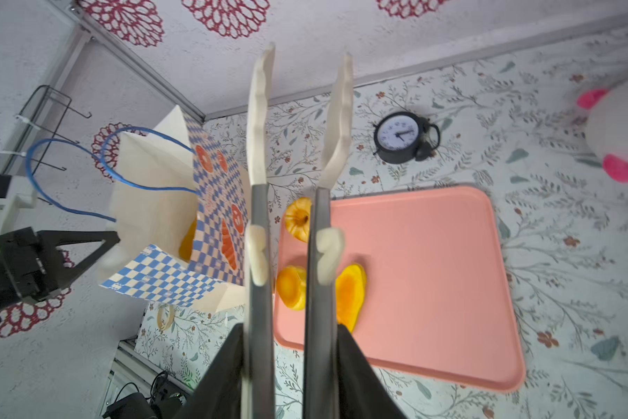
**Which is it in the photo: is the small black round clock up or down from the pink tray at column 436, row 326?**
Up

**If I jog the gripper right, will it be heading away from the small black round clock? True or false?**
False

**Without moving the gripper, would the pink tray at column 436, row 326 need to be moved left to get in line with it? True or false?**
True

